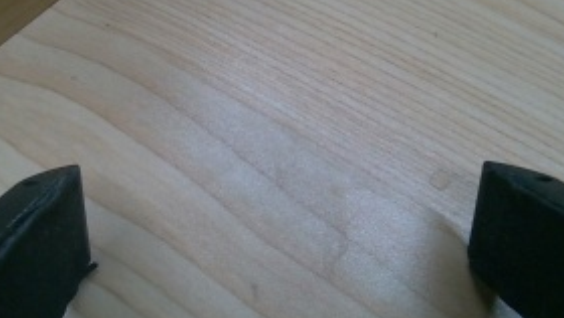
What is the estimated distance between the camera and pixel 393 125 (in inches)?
4.64

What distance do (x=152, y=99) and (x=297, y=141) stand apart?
4.1cm

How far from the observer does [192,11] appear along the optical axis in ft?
0.430

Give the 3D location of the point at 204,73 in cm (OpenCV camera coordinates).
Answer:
(-2.2, -2.4, 12.1)

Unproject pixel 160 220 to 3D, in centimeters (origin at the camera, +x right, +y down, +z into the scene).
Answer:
(-2.9, 1.4, 10.0)

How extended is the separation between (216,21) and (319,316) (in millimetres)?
87

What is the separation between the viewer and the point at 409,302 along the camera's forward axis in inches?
3.83

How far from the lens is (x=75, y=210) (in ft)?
0.253

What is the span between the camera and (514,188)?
0.079m

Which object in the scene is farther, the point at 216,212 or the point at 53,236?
the point at 216,212

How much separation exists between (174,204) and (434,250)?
61 millimetres

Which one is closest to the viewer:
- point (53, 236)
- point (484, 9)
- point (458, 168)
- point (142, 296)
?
point (53, 236)

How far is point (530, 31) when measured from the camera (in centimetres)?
13.7

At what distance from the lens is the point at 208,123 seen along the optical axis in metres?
0.113

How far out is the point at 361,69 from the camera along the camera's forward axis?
12.6 cm

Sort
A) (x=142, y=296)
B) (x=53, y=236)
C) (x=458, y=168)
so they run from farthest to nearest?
(x=458, y=168) → (x=142, y=296) → (x=53, y=236)

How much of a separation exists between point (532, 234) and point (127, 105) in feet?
0.309

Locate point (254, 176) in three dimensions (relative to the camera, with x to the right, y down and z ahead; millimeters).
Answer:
(-7, 4, 108)

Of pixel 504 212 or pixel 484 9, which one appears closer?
pixel 504 212

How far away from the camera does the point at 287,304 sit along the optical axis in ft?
0.311

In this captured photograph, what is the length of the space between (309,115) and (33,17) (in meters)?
0.088

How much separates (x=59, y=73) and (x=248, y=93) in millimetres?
54

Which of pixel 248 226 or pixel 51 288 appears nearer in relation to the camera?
pixel 51 288
